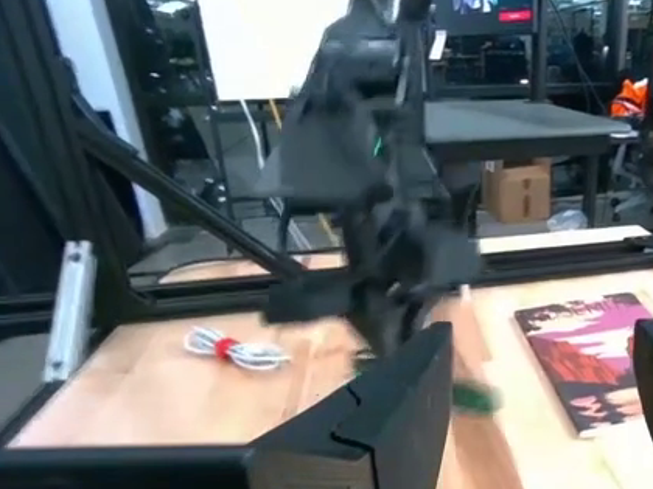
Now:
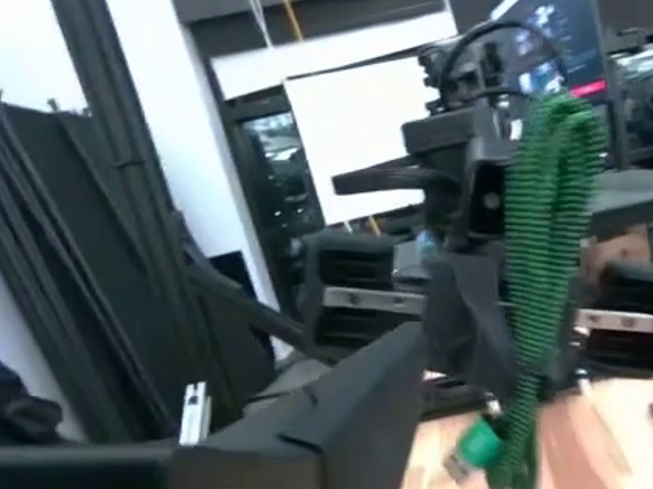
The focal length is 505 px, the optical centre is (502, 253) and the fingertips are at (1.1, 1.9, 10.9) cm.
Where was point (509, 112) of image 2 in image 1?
[434, 21]
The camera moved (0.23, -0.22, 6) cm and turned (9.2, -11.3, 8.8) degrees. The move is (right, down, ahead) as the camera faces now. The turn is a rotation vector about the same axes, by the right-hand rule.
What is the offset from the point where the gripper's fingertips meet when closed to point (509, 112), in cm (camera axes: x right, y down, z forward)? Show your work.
In image 1: (434, 21)
Lens distortion: small
Corrected for the turn = (434, 21) rotated by (-9.2, 11.3, -8.8) degrees = (508, 120)
Disparity in y = 120 - 112 = 8 px, too small to triangulate
Depth by eye ≈ 29.1 cm
Right of the camera = (x - centre x) × depth / focal length = (509 - 502) × 29.1 / 505 = 0.4 cm
Down from the camera = (y - centre y) × depth / focal length = (112 - 253) × 29.1 / 505 = -8.1 cm
Offset = (right, down, depth) - fingertips = (0.4, -8.1, 29.1) - (1.1, 1.9, 10.9) = (-0.7, -10.0, 18.2) cm
Between the fingers? no
